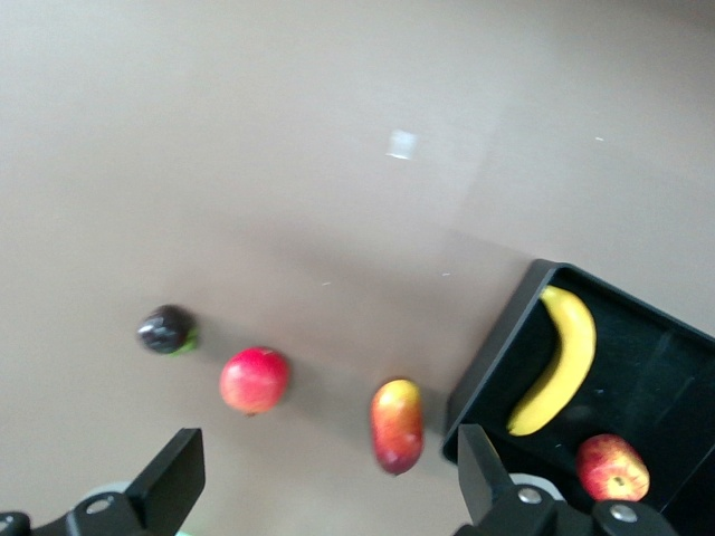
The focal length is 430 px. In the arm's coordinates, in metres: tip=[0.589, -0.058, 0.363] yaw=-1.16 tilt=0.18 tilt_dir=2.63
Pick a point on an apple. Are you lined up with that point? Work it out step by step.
Apple: at (613, 467)
Going straight down, the gripper lands at: (396, 264)
Offset right in the picture: about 0.243 m
Offset up in the picture: about -0.213 m
Picture right, in the arm's axes = (cos(yaw), sin(yaw)) = (cos(-1.16), sin(-1.16)) = (0.399, -0.917)
Picture up, in the arm's axes = (-sin(yaw), cos(yaw)) = (0.917, 0.399)
Move = offset right * picture right + offset up * picture up = 0.243 * (0.399, -0.917) + (-0.213) * (0.917, 0.399) = (-0.098, -0.308) m
Target = tip + move = (0.589, -0.058) + (-0.098, -0.308) = (0.491, -0.366) m
Distance to move = sqrt((-0.098)^2 + (-0.308)^2) = 0.323 m
Lined up (within 0.02 m)? 0.323 >= 0.02, so no
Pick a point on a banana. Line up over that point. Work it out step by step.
Banana: at (559, 362)
Going straight down, the gripper lands at: (396, 264)
Offset right in the picture: about 0.186 m
Offset up in the picture: about -0.104 m
Picture right, in the arm's axes = (cos(yaw), sin(yaw)) = (cos(-1.16), sin(-1.16)) = (0.399, -0.917)
Picture up, in the arm's axes = (-sin(yaw), cos(yaw)) = (0.917, 0.399)
Move = offset right * picture right + offset up * picture up = 0.186 * (0.399, -0.917) + (-0.104) * (0.917, 0.399) = (-0.021, -0.212) m
Target = tip + move = (0.589, -0.058) + (-0.021, -0.212) = (0.568, -0.270) m
Distance to move = sqrt((-0.021)^2 + (-0.212)^2) = 0.213 m
Lined up before the move (within 0.02 m)? 0.213 >= 0.02, so no
